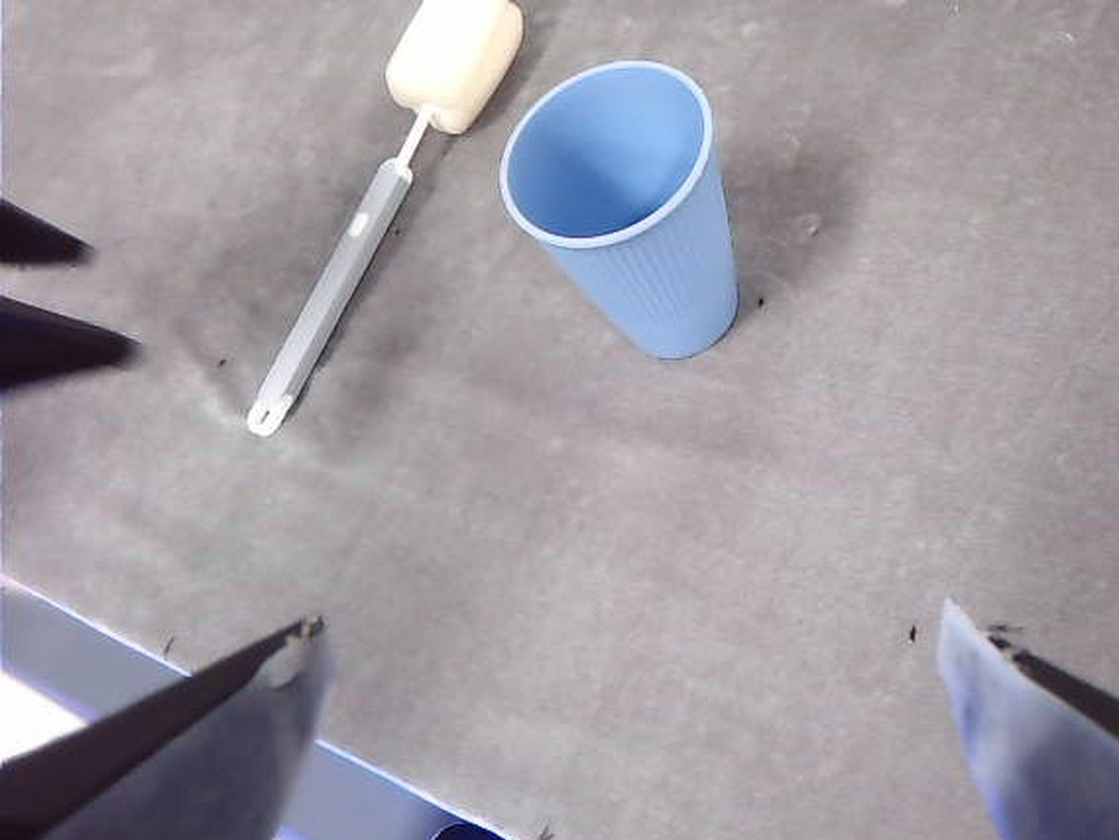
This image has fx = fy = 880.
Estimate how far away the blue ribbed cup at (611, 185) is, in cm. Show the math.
Physical span ≈ 11.1 cm
Edges: (594, 70), (635, 342)
Span in the image = √((635 - 594)² + (342 - 70)²) = 275 px
Depth = focal length · physical span / span in the image = 880 · 11.1 / 275 = 35.5 cm
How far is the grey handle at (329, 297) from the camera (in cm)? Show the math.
Physical span ≈ 16.6 cm
Edges: (256, 434), (400, 165)
Span in the image = √((400 - 256)² + (434 - 165)²) = 305 px
Depth = focal length · physical span / span in the image = 880 · 16.6 / 305 = 47.9 cm
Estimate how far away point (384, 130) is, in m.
0.522
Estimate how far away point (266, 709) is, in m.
0.096
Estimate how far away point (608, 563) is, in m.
0.383
